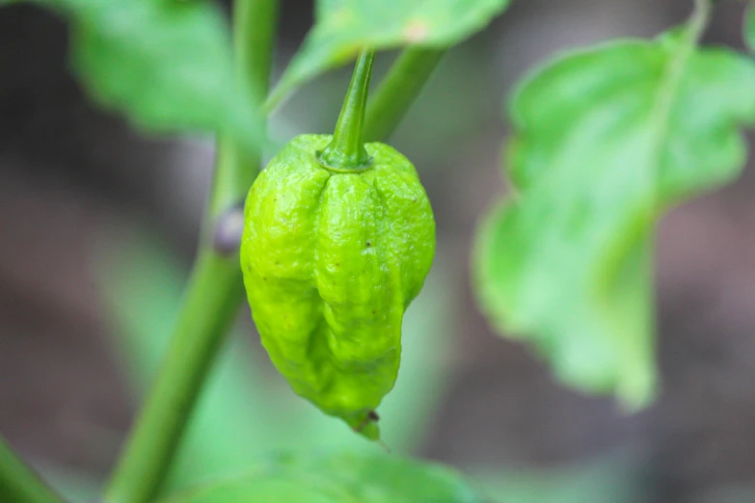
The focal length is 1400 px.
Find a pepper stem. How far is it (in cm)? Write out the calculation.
Position in the image: (352, 121)
Endpoints: (341, 170), (367, 49)
Span in the image = √((367 - 341)² + (170 - 49)²) = 124 px
Physical span ≈ 1.9 cm
Depth = focal length · physical span / span in the image = 1400 · 1.9 / 124 = 21.5 cm
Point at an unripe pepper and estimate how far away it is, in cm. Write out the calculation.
Position in the image: (337, 262)
Endpoints: (334, 412), (363, 51)
Span in the image = √((363 - 334)² + (412 - 51)²) = 362 px
Physical span ≈ 5.6 cm
Depth = focal length · physical span / span in the image = 1400 · 5.6 / 362 = 21.7 cm
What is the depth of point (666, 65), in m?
0.30
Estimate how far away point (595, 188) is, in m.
0.32
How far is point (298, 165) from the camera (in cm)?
21.9
